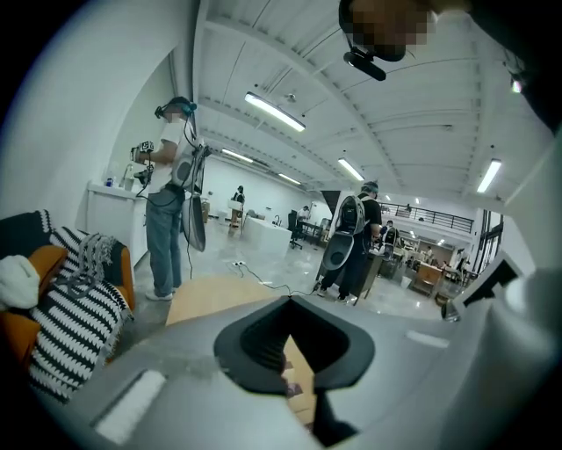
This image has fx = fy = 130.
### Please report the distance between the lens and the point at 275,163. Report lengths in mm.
4456

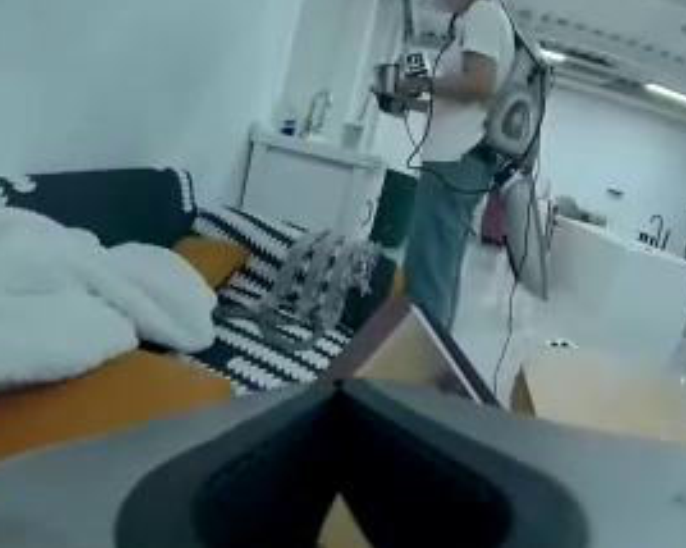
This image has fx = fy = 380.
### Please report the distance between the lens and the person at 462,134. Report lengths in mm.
1062

